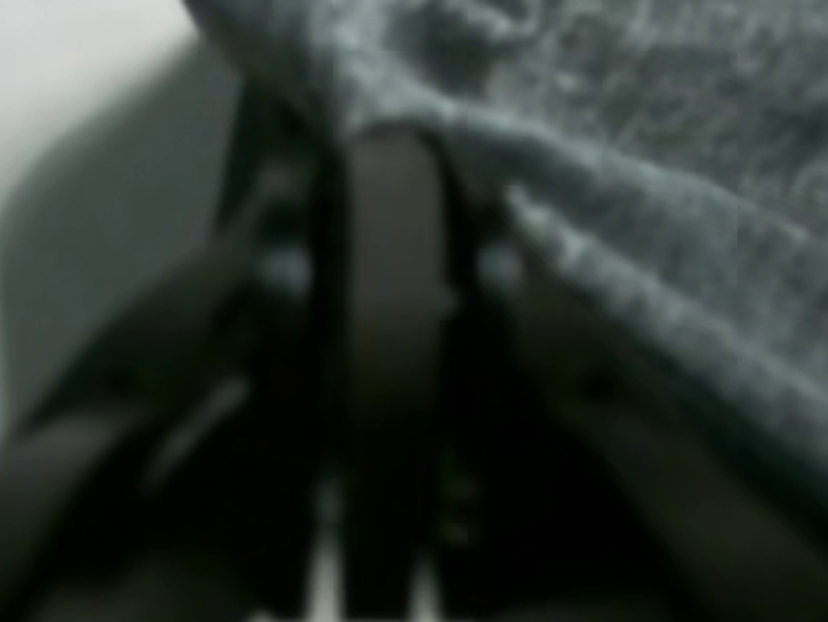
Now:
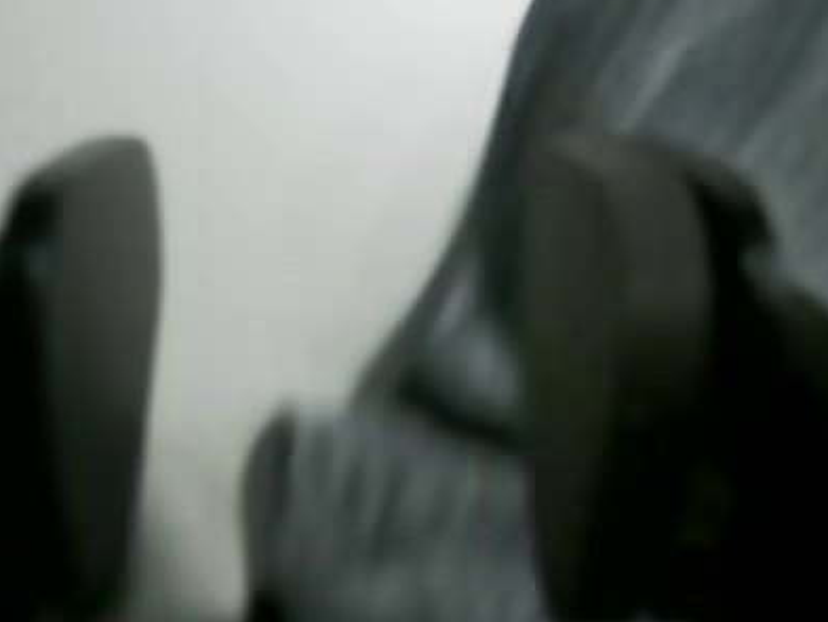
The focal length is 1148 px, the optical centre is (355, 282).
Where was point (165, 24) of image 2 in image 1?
out of view
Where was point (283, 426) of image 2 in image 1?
out of view
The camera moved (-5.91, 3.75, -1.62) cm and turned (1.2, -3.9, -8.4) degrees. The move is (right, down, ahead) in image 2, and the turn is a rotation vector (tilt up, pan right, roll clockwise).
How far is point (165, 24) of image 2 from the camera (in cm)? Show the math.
In image 1: out of view, so can't triangulate
Depth ≈ 17.5 cm
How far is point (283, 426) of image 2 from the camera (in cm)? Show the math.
In image 1: out of view, so can't triangulate
Depth ≈ 17.6 cm
